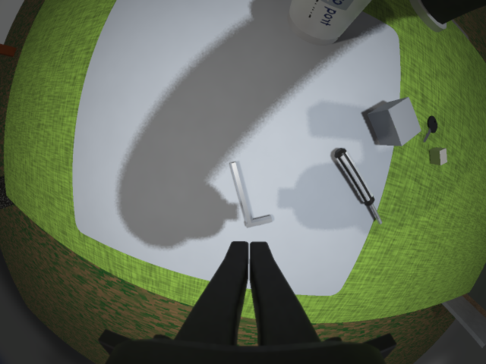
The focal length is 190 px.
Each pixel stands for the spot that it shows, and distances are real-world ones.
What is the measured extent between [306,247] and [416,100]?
10.23 inches

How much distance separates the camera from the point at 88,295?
1.154m

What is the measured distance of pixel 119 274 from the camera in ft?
0.802

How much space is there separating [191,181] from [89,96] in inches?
7.82

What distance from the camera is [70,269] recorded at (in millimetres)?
1104

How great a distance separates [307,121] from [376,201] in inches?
5.32

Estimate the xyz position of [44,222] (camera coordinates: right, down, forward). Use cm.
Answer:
(-41.9, 8.6, 24.1)

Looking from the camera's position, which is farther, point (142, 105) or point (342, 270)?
point (342, 270)

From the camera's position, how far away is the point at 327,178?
199mm

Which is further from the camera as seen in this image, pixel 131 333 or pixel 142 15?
pixel 131 333

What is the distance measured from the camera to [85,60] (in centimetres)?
18.0

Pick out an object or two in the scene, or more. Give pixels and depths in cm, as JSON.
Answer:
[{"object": "screwdriver", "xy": [356, 179], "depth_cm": 18.2}, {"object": "cube", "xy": [395, 122], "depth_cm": 14.4}, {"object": "hex key", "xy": [245, 200], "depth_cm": 20.0}]

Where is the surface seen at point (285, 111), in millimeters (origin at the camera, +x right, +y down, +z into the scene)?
(44, -74, 187)

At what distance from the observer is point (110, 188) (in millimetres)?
213

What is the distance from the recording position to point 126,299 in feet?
3.614

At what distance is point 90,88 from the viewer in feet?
0.615

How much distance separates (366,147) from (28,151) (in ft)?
1.937

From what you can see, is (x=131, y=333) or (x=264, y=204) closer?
(x=264, y=204)
